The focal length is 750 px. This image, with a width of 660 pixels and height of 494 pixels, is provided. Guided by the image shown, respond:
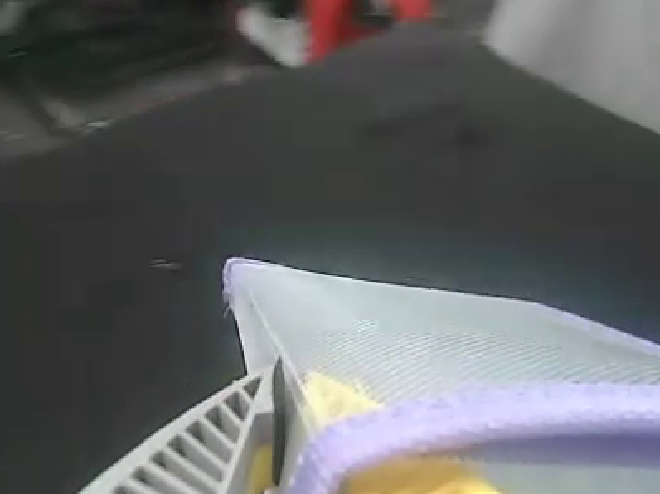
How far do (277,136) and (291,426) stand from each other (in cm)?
43.2

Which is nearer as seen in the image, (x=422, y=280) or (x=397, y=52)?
(x=422, y=280)

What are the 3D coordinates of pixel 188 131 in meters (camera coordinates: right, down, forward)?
(-0.101, -0.083, 0.545)

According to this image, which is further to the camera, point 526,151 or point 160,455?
point 526,151

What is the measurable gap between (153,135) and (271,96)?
0.10 meters

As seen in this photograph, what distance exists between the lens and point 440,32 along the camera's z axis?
67.1 cm

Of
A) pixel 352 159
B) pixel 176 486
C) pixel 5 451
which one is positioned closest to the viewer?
pixel 176 486

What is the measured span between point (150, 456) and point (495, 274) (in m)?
0.34

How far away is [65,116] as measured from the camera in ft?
5.83

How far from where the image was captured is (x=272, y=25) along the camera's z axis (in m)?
2.02

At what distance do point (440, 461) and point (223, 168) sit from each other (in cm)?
42.2

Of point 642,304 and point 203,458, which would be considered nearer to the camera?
point 203,458

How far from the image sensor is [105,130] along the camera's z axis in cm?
54.8

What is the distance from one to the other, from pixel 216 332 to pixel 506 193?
21.0 cm

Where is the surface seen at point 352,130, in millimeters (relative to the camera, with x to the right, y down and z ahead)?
(16, -84, 543)

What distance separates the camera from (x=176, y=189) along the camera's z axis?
490 millimetres

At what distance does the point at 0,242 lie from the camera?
1.483 feet

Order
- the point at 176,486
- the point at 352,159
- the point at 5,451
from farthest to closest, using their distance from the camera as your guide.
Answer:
the point at 352,159
the point at 5,451
the point at 176,486

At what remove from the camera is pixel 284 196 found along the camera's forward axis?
0.48 metres

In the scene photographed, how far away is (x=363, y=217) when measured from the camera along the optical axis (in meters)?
0.46

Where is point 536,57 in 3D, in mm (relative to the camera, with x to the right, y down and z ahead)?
(187, -172, 677)

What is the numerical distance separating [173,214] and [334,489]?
0.39 m

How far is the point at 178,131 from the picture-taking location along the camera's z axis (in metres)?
0.55
